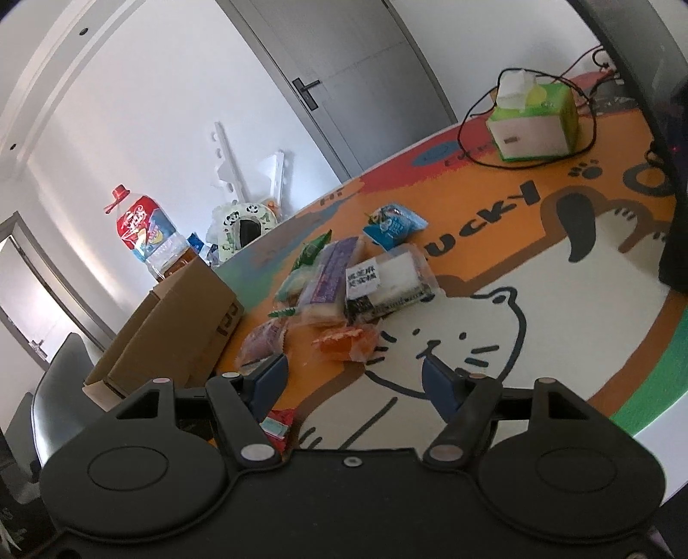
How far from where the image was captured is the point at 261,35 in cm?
143.1

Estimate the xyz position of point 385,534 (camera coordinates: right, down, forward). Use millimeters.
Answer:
(5, 38, 37)

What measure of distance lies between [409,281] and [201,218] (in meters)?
2.122

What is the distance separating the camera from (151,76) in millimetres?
1435

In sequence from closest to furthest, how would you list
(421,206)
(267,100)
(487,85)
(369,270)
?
(369,270) < (421,206) < (487,85) < (267,100)

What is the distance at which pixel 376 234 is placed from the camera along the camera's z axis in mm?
311

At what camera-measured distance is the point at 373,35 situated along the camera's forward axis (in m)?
1.496

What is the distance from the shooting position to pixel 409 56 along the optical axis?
1580mm

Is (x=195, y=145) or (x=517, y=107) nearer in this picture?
(x=517, y=107)

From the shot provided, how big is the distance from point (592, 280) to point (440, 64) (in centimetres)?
180.1

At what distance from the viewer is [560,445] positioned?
5.0 centimetres

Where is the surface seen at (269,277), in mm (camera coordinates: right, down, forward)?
(-123, -8, 460)

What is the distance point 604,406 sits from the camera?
0.112m

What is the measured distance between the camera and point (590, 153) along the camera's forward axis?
0.261 meters

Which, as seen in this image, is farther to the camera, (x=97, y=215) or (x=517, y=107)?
(x=97, y=215)

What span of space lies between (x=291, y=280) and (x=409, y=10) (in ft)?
5.828

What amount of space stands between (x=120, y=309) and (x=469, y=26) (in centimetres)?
322.1

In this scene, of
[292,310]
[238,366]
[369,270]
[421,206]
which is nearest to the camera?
[369,270]

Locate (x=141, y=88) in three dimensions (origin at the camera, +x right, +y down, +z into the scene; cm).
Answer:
(-138.4, -126.6, 146.6)

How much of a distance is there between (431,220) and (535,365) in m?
0.213

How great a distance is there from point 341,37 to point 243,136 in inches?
33.81

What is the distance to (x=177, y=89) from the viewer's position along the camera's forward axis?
1526mm
